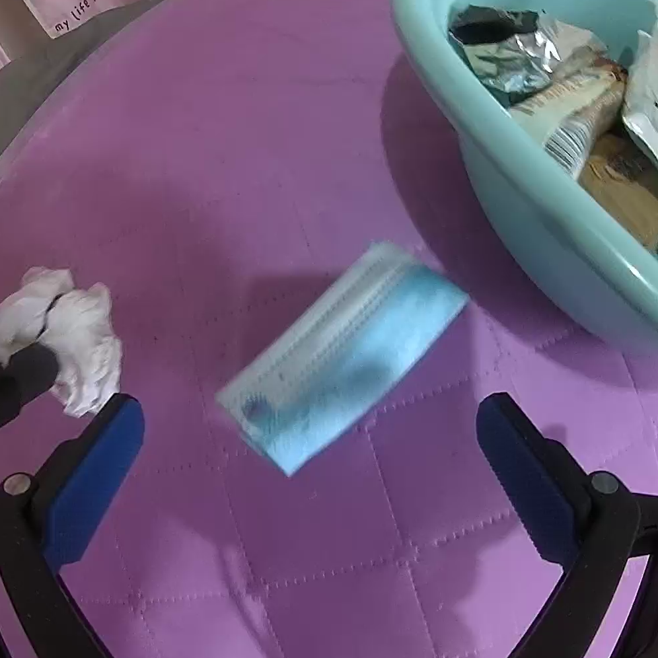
<question>9 cm wide hole, the blue pleated face mask at (x=351, y=347) pass or not
Write 1 for yes and 0 for no.</question>
<answer>1</answer>
<question>Find the distance between the blue pleated face mask at (x=351, y=347) and the camera.</question>
<answer>12.4 cm</answer>
